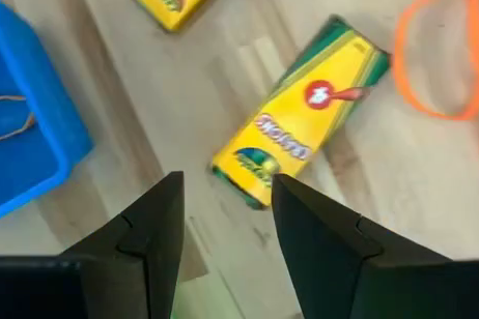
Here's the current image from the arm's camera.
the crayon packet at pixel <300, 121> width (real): 1.5 inches
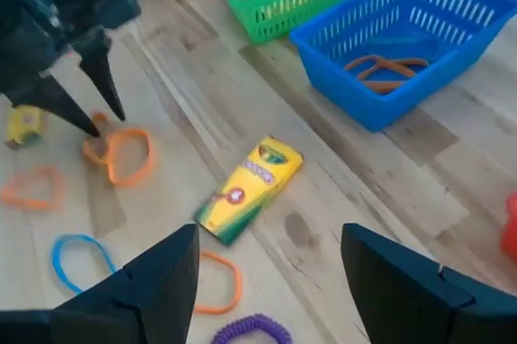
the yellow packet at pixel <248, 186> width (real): 1.6 inches
